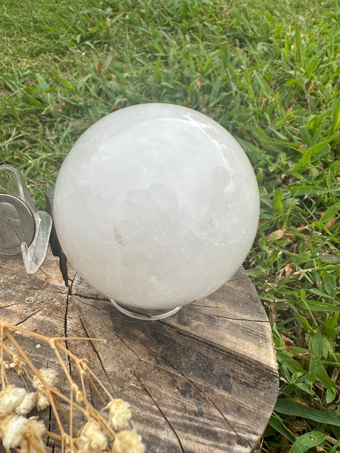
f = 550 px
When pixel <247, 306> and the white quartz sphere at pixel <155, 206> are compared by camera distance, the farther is pixel <247, 306>.
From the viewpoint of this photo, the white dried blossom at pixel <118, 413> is 174 mm away.
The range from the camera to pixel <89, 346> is 237 mm.
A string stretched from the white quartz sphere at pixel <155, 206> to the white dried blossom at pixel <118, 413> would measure 71 mm.
